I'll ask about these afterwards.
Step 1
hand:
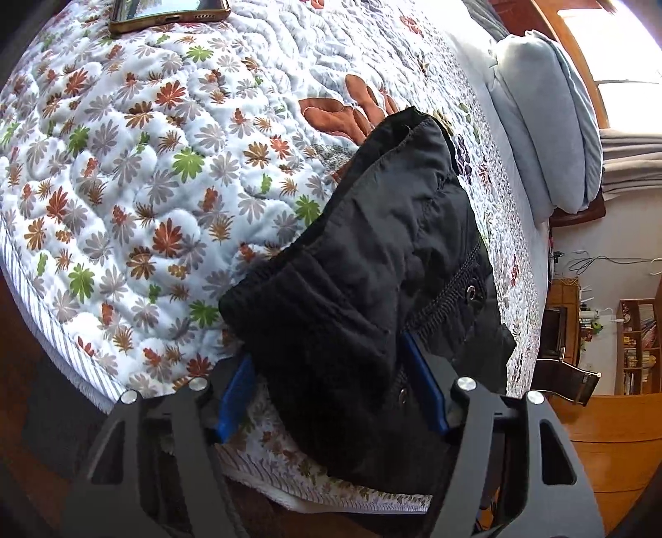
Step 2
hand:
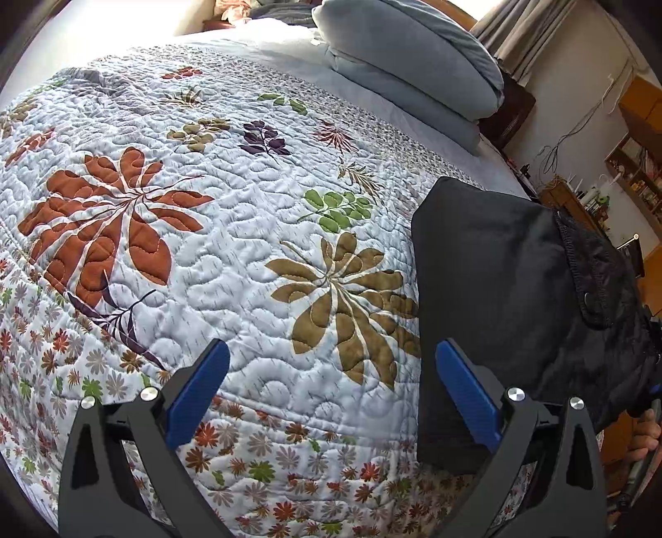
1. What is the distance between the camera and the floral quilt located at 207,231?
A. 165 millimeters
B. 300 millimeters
A.
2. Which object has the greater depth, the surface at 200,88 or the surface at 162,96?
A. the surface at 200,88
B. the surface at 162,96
A.
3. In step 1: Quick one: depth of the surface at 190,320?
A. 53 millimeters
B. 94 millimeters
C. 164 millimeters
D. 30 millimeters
B.
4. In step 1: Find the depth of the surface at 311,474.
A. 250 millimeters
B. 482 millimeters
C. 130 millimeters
C.
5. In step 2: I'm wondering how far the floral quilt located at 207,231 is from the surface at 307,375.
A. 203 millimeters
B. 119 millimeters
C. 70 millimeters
B.
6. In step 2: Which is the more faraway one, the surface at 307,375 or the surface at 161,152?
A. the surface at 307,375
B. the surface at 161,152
B.
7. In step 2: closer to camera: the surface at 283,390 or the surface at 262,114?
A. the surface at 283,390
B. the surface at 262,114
A.
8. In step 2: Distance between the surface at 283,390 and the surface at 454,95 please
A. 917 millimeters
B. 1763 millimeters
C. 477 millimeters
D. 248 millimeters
A.
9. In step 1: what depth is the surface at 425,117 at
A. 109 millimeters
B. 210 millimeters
A.
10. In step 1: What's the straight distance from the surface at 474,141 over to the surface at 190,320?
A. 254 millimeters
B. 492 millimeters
B.
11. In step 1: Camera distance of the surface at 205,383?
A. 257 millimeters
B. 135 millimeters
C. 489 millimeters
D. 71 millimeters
D.
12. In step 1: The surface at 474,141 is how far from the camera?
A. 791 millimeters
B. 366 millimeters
B.
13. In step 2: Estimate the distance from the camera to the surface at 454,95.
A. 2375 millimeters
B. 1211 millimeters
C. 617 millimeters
C.
